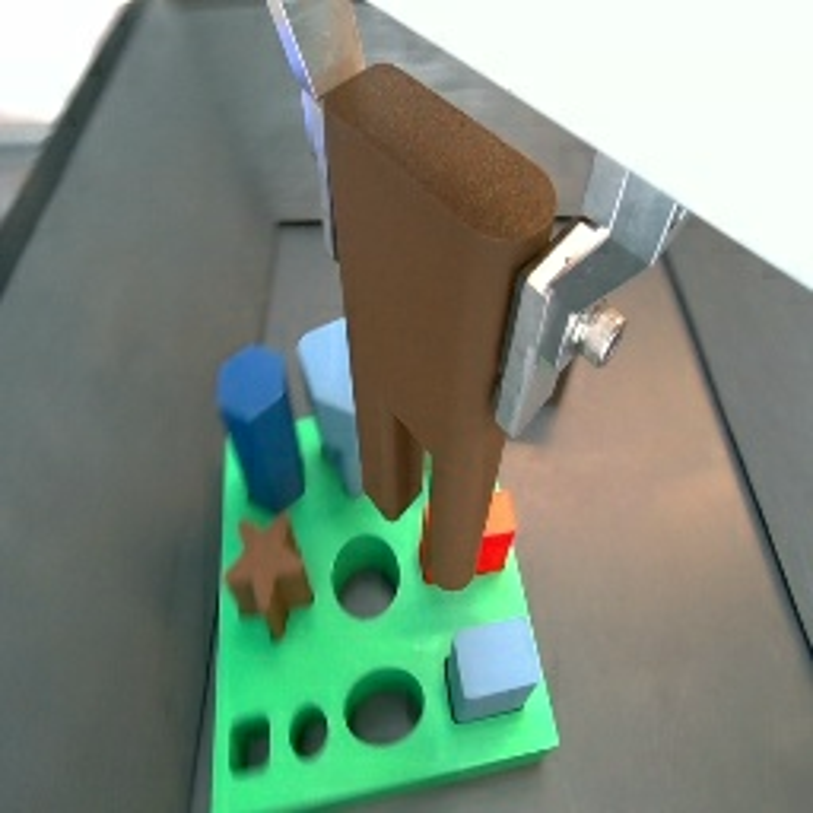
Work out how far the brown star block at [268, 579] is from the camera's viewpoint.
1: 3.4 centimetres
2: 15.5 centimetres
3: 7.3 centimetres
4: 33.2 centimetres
4

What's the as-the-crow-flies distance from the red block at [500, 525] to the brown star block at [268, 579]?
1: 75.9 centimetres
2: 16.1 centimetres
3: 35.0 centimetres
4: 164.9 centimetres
2

